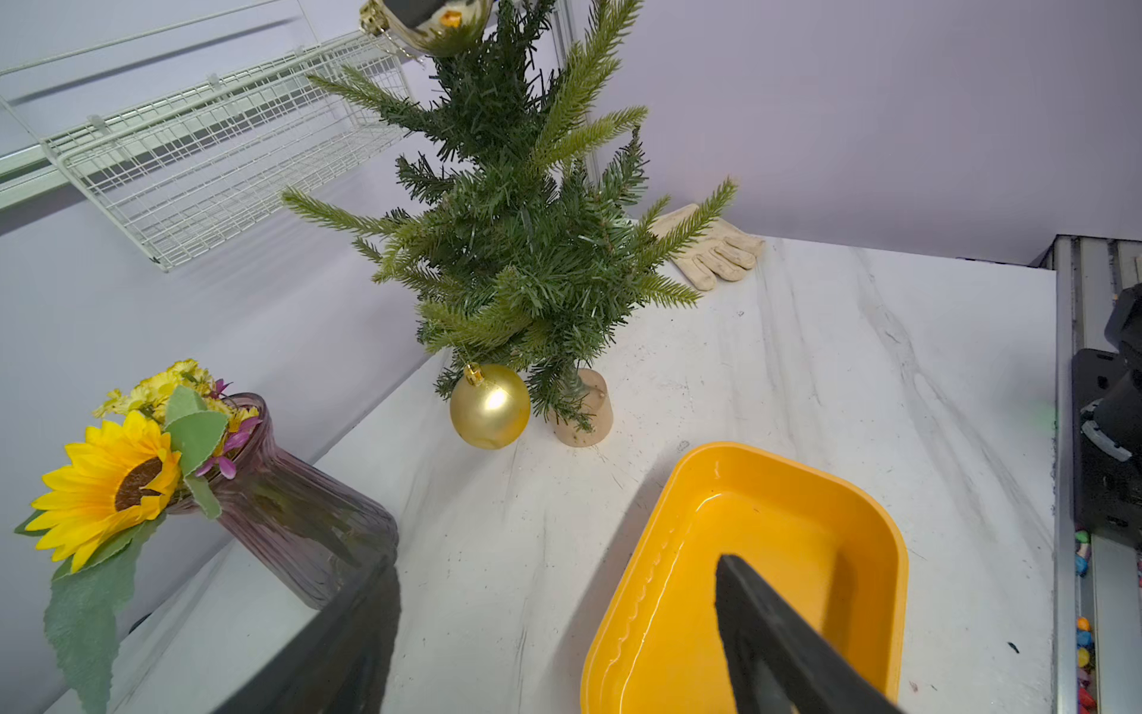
- How far should the jaws open to grab the matte gold ornament at pixel [489, 407], in centimetres? Leave out the unit.
= 5.5
- which is nearer, the matte gold ornament at pixel [489, 407] or the tray
= matte gold ornament
- Can you measure the tree at pixel [513, 298] to the matte gold ornament at pixel [489, 407], in centimetres? Leave out the unit.
= 7.1
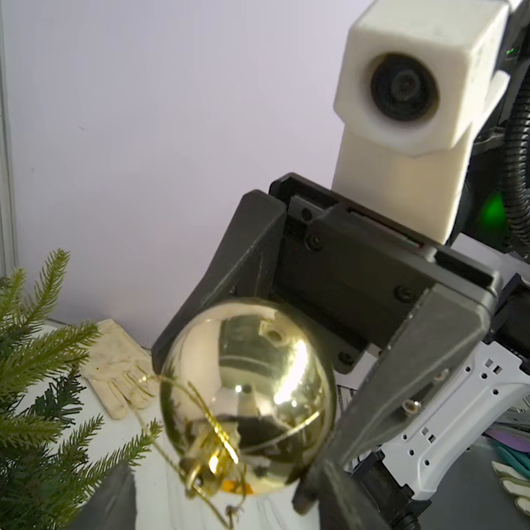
- How far should the jaws open to grab the mirrored gold bauble, in centimetres? Leave out the unit.
= 5.1
